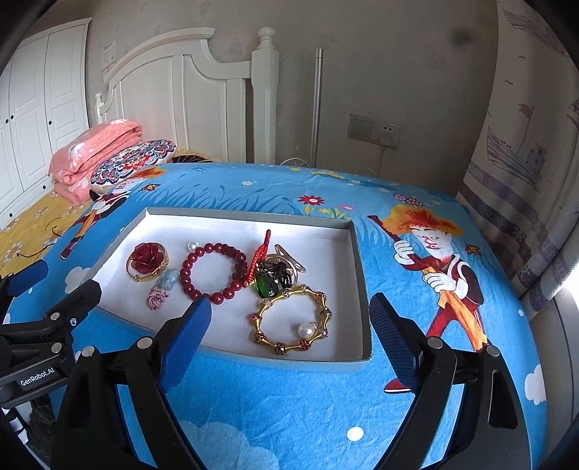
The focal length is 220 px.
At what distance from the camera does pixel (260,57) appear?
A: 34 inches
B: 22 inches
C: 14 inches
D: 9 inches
B
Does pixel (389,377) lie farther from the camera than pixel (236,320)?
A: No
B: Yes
A
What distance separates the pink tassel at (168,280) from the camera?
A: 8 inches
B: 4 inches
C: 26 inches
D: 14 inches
A
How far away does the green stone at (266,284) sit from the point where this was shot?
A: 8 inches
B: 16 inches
A
